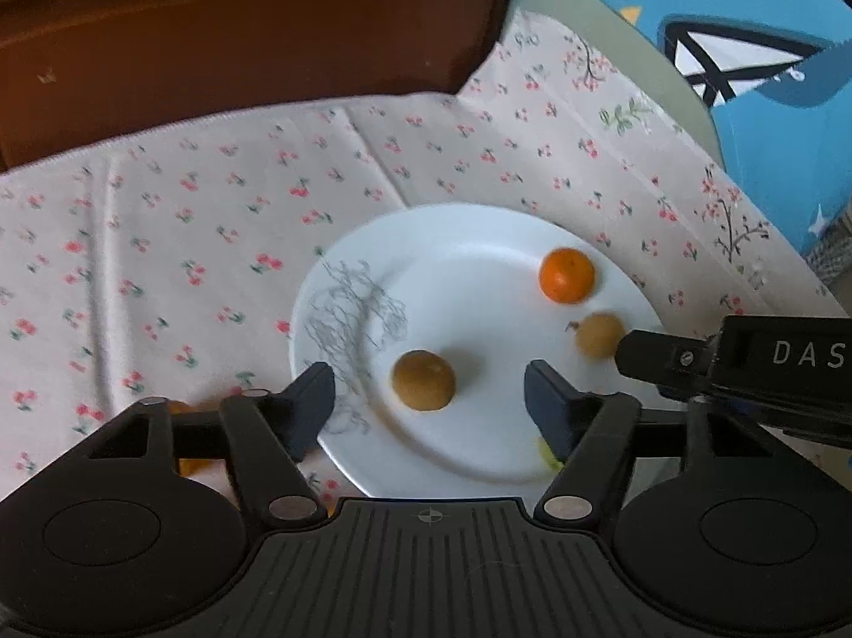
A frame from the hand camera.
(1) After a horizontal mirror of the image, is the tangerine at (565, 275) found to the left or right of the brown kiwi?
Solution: Left
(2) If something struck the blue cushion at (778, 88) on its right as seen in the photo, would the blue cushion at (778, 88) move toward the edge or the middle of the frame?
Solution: The middle
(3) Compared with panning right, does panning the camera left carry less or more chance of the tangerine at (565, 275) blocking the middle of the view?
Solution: Less
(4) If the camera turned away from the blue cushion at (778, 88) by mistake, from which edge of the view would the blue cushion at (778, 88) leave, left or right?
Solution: Right
